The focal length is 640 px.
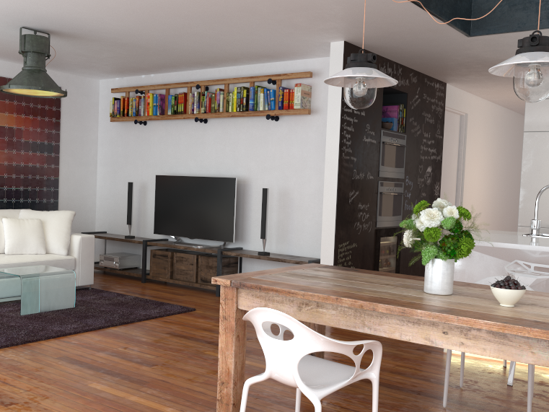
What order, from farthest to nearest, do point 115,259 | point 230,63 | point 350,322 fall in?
point 115,259 → point 230,63 → point 350,322

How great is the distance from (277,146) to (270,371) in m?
4.31

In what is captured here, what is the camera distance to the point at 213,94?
712 centimetres

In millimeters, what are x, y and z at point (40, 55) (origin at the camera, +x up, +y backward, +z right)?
(1336, -5645, -2071)

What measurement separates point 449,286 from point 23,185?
6038 mm

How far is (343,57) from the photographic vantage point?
5.71 meters

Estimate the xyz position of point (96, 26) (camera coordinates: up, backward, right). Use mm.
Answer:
(1543, -5491, -1532)

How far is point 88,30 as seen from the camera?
18.6 ft

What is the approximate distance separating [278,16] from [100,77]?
403 centimetres

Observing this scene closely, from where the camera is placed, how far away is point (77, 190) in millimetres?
8252

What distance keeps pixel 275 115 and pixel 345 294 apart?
4018 millimetres

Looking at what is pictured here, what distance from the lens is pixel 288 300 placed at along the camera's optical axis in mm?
2985

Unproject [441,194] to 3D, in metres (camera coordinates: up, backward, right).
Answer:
(0.14, -8.04, 2.09)

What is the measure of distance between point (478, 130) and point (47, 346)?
6.44 metres

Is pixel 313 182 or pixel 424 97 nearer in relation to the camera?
pixel 313 182

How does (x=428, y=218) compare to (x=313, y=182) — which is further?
(x=313, y=182)

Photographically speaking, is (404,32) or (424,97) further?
(424,97)

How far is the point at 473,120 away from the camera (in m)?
8.56

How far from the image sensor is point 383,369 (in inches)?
170

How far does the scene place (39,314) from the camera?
5.41 meters

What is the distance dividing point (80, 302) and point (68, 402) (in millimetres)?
2731

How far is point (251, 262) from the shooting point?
22.9 feet

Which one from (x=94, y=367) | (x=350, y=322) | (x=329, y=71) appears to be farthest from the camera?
(x=329, y=71)
